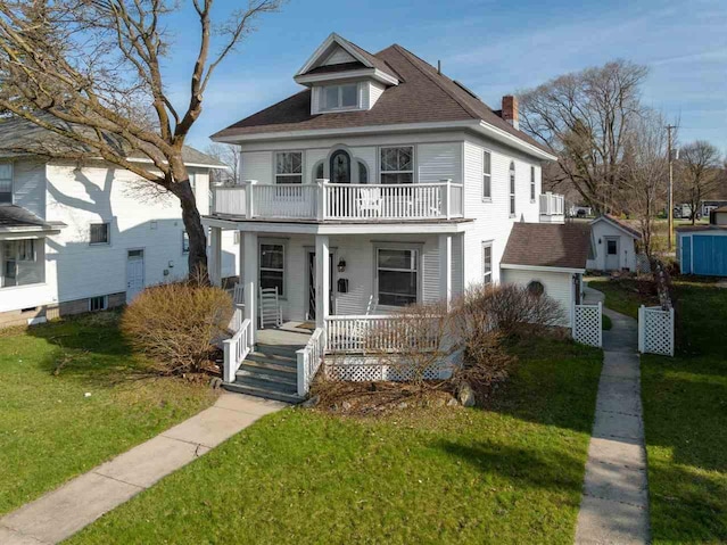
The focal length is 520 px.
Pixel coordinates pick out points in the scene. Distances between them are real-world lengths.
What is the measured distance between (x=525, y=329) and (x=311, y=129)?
8.15 meters

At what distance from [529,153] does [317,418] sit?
1404 centimetres

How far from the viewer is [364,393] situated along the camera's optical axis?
11516 mm

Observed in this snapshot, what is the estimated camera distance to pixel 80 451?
29.5ft

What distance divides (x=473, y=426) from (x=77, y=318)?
17.0 meters

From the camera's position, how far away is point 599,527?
6759mm

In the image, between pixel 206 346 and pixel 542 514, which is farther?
pixel 206 346

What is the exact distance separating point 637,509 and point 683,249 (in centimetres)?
2837

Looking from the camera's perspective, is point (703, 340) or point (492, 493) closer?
point (492, 493)

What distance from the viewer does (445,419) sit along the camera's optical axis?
34.0 ft

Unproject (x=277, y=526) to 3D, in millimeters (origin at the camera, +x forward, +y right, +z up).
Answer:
(6845, -1128, -3307)

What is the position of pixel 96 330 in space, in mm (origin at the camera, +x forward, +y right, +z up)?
(18557, -9448, -2048)

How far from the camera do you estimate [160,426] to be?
1017cm

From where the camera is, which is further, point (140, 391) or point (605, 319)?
point (605, 319)

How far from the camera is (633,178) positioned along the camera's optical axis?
31.1 meters

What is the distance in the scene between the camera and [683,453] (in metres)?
8.66

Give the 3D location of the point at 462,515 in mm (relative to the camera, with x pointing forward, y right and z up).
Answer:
(7003, 1320, -3248)

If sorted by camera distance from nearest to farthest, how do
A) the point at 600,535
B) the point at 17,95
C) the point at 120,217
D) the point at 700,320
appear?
1. the point at 600,535
2. the point at 17,95
3. the point at 700,320
4. the point at 120,217

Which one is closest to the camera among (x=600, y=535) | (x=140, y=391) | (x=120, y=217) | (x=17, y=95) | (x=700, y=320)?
(x=600, y=535)

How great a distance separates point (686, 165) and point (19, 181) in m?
72.0

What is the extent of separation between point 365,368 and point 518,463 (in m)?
4.51

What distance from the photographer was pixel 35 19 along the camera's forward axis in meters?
13.7

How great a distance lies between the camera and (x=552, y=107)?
172 ft
